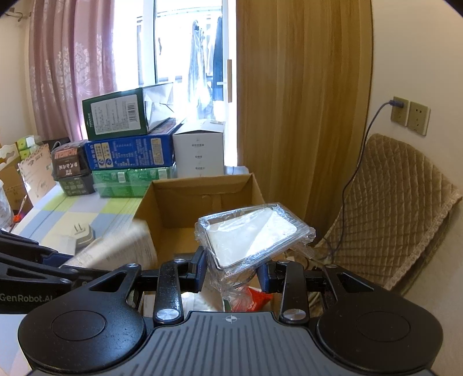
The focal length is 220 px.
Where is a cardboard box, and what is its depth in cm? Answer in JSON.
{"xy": [198, 141], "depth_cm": 53.0}
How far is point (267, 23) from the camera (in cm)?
49.6
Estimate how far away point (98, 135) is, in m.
0.500
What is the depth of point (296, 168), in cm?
77.5
